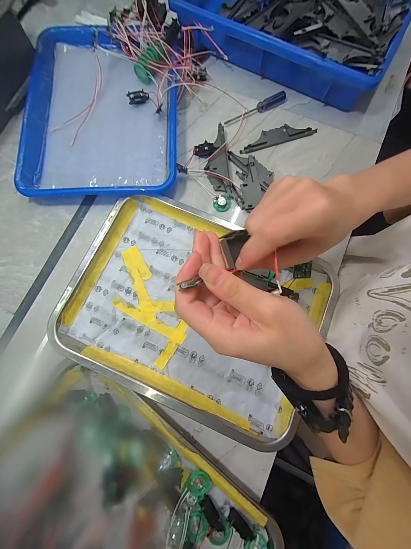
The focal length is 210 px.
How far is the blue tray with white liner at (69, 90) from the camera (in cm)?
36.6
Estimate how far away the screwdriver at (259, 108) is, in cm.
37.4
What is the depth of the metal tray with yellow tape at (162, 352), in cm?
30.8
